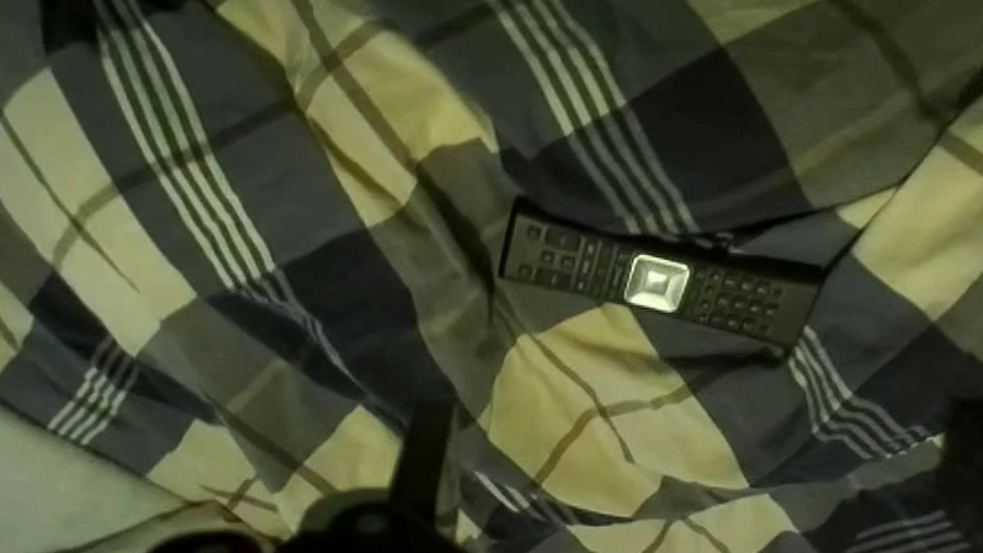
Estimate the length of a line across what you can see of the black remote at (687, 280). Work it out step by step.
Actual size ≈ 18.3 cm
Opposite edges: (508, 237), (808, 310)
Apparent size = √((808 − 508)² + (310 − 237)²) = 309 px
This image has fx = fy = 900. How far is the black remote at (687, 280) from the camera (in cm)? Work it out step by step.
Distance from the camera = focal length × actual size ÷ apparent size = 900 × 18.3 ÷ 309 = 53.3 cm
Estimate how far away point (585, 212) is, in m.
0.505
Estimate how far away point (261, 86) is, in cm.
48.5
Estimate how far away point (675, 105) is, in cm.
46.7
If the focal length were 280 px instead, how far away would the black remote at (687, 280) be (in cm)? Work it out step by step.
Distance from the camera = focal length × actual size ÷ apparent size = 280 × 18.3 ÷ 309 = 16.6 cm
